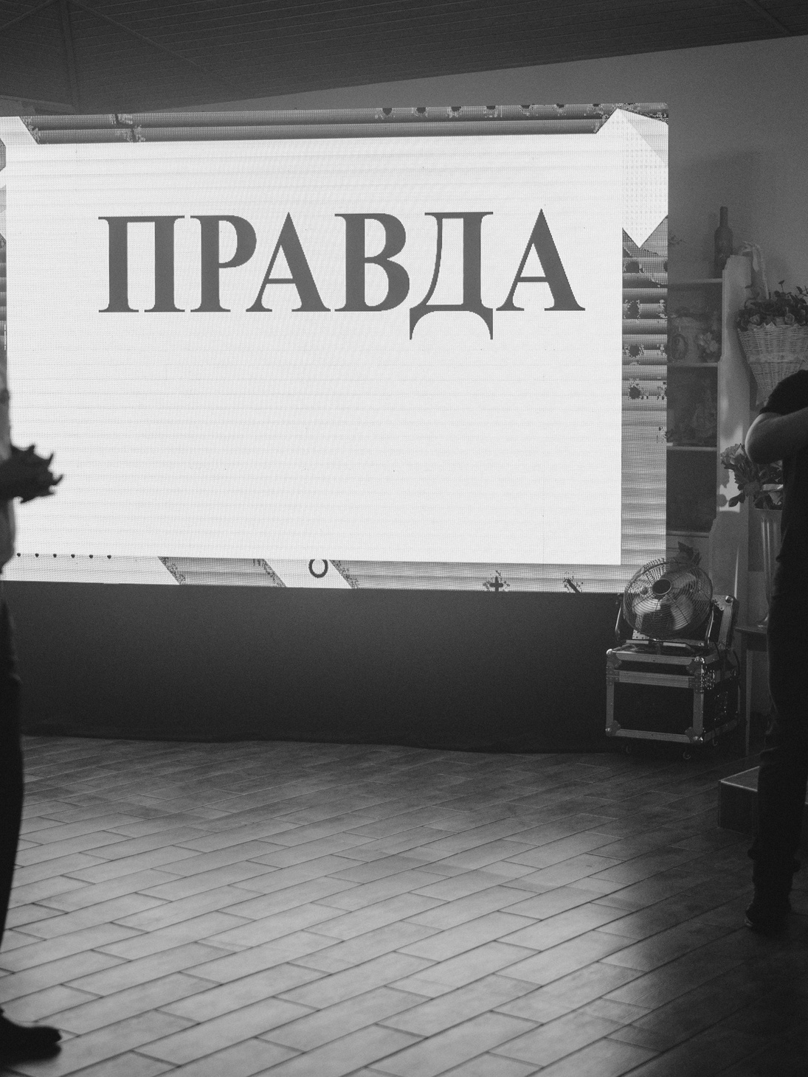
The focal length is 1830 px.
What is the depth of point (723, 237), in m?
7.683
